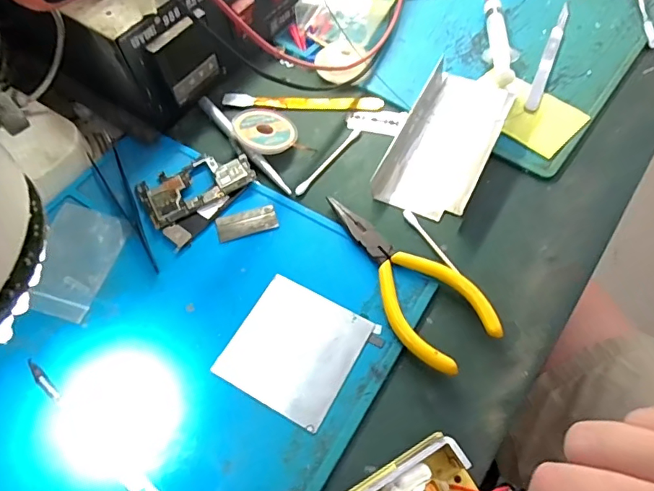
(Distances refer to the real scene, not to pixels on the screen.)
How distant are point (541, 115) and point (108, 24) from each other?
11.43 inches

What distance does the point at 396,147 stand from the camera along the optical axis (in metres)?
0.34

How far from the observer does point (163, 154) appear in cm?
34.2

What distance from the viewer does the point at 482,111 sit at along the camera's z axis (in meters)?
0.35

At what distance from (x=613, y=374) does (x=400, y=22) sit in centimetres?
38.4

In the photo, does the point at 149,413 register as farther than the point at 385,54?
No

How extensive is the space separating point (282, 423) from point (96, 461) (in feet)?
0.32

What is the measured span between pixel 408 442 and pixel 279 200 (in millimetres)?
167

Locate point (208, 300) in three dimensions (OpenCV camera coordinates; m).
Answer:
(-0.071, 0.033, 0.288)

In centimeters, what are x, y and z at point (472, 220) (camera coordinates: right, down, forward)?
(9.3, -1.6, 30.6)

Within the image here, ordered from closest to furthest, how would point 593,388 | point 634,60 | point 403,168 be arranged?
point 403,168
point 634,60
point 593,388

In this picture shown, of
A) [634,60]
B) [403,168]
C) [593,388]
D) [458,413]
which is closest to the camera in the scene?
[458,413]

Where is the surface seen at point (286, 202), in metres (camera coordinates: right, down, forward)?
(-0.027, -0.028, 0.318)

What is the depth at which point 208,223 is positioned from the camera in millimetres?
311

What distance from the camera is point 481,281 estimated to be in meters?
0.28

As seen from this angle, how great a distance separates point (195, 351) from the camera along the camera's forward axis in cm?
27.0

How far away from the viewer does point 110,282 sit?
0.30 meters

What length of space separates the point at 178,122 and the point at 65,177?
9.0 centimetres

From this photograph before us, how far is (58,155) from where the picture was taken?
32.5cm

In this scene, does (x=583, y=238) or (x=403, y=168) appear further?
(x=403, y=168)

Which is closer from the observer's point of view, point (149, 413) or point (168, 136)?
point (149, 413)

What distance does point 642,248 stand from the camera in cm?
108.9
